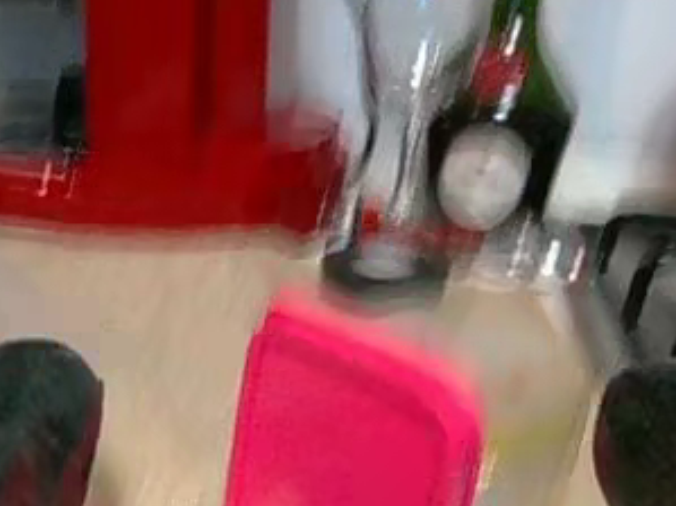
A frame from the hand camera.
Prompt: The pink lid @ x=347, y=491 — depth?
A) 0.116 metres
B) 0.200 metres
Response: B

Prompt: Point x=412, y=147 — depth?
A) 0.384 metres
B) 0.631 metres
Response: B

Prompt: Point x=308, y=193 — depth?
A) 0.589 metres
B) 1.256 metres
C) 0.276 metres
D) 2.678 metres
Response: A

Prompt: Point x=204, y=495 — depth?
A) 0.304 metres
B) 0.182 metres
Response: A

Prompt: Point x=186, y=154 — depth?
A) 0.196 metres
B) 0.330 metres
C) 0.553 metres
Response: C

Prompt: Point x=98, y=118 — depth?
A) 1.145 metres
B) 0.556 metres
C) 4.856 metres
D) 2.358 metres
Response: B

